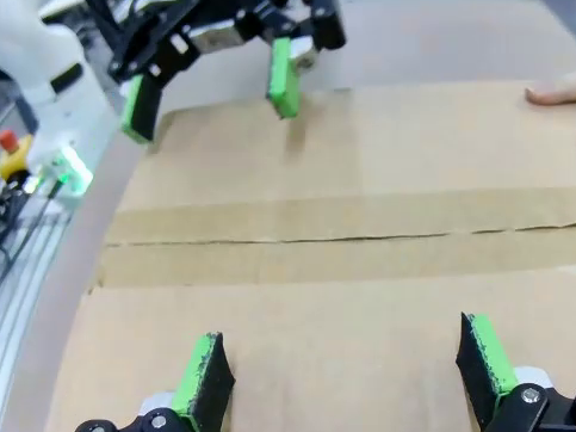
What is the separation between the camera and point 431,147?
0.212 m

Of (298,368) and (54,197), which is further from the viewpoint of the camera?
(54,197)

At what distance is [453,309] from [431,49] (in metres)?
0.425

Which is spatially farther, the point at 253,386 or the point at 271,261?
the point at 271,261

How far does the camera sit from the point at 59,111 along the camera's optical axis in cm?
55.9

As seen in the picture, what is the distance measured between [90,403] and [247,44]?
51.6cm

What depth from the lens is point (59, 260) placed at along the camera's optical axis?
0.367m

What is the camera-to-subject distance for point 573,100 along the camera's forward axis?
0.218m

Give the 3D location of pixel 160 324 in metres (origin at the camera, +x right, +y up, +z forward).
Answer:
(-0.053, -0.044, 0.170)

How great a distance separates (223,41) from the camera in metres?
0.244

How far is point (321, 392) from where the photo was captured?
139 mm

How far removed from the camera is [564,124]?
8.15 inches

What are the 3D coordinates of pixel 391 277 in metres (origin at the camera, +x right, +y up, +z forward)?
(0.041, -0.024, 0.166)

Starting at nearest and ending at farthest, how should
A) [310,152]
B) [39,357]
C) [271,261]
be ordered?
[271,261], [310,152], [39,357]

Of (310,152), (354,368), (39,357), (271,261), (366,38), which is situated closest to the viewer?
(354,368)

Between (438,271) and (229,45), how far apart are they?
178 mm

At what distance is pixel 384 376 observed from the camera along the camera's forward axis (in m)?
0.138

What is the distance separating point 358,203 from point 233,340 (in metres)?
0.083

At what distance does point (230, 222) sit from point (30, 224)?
578mm

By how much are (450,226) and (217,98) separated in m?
0.367

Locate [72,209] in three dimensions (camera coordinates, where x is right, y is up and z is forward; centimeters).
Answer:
(-34.1, 1.3, 62.6)

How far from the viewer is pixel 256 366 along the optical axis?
15.0 centimetres

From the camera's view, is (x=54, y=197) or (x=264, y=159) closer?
(x=264, y=159)
